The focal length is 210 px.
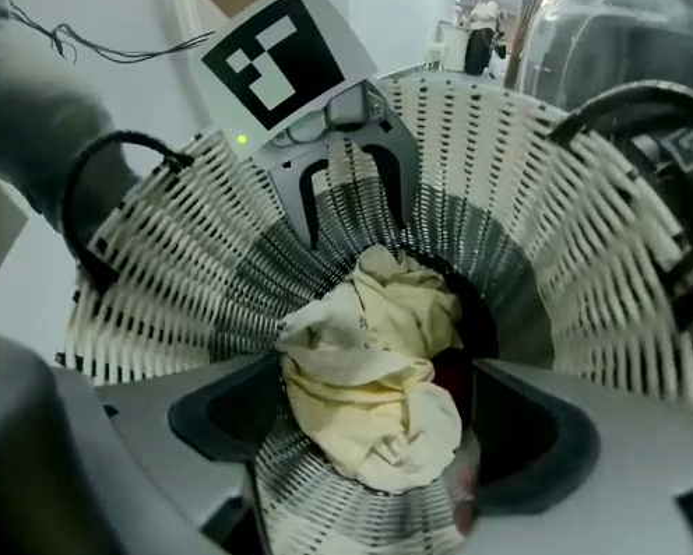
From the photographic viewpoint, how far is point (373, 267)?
0.378 meters

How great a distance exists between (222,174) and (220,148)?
26 millimetres

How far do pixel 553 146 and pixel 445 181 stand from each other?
154 mm

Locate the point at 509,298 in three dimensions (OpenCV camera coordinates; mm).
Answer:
(194, 30, 211)

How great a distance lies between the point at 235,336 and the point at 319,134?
0.229 metres

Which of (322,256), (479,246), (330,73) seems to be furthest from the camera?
(322,256)

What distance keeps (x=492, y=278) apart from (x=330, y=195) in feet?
0.871

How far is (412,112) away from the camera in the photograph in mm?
209

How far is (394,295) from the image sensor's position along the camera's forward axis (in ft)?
1.113

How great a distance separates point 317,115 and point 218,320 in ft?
0.720

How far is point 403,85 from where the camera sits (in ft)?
0.633

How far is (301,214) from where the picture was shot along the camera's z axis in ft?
0.567

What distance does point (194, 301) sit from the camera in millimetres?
191

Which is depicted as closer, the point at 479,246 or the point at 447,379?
the point at 479,246

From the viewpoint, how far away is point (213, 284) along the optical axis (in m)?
0.215

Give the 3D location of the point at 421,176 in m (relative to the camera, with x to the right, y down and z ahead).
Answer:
(0.104, -0.142, 0.265)

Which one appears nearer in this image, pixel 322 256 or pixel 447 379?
pixel 447 379

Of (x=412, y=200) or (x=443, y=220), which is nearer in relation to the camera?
(x=412, y=200)

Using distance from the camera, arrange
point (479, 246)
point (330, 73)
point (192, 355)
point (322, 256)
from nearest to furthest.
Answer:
1. point (330, 73)
2. point (192, 355)
3. point (479, 246)
4. point (322, 256)

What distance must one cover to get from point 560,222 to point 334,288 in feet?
1.069

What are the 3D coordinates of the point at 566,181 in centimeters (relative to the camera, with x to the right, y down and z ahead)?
(14.8, -6.3, 8.9)

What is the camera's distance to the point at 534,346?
0.496 feet

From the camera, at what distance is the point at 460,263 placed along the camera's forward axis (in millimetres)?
316
